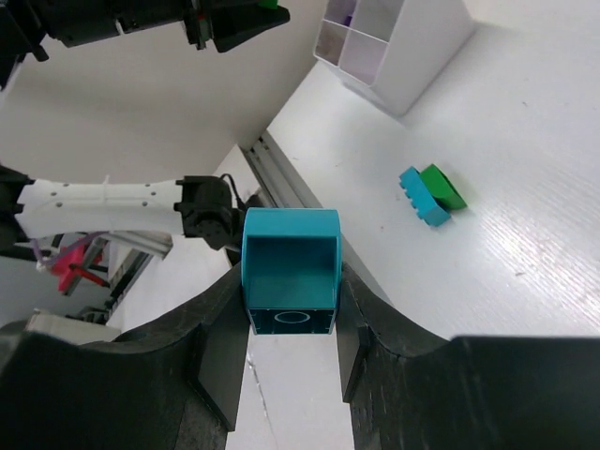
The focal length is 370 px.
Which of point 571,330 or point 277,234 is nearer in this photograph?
point 277,234

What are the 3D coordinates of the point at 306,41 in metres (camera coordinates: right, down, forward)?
(-0.004, -0.362, 0.734)

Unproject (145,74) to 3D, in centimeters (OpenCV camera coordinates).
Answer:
(-29.6, -26.9, 66.4)

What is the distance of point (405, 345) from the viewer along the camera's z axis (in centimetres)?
6.8

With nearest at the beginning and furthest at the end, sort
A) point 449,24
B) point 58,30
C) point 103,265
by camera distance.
point 58,30 < point 449,24 < point 103,265

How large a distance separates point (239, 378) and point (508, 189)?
1.064 feet

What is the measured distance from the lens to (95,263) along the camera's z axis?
1.333 m

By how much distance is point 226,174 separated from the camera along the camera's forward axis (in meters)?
0.752

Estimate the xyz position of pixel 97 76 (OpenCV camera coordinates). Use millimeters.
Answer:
(-369, -256, 638)

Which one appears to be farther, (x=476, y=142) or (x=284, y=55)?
(x=284, y=55)

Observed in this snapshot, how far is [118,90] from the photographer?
66.3 cm

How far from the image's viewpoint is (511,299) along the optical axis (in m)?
0.310

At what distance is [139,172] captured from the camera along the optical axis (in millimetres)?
762

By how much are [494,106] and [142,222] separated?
0.450 m

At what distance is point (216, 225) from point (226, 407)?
41.4cm

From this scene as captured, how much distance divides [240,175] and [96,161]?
0.932 feet

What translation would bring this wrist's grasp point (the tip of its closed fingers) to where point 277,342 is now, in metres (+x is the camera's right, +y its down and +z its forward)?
(-0.036, 0.140, 0.339)

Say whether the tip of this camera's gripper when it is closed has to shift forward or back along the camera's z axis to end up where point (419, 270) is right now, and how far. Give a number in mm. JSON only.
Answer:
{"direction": "forward", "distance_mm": 234}

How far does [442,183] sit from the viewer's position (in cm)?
36.5

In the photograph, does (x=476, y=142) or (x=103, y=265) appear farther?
(x=103, y=265)

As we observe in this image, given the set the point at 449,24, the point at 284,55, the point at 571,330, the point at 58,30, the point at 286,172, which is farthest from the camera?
the point at 284,55

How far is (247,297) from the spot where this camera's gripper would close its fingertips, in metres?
0.029

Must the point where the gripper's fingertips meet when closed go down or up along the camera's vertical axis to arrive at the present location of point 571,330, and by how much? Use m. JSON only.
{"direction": "down", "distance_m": 0.062}

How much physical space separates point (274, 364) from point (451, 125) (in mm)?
368

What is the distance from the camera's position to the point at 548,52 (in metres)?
0.373

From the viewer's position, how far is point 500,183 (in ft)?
1.170

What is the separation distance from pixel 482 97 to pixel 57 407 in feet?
1.509
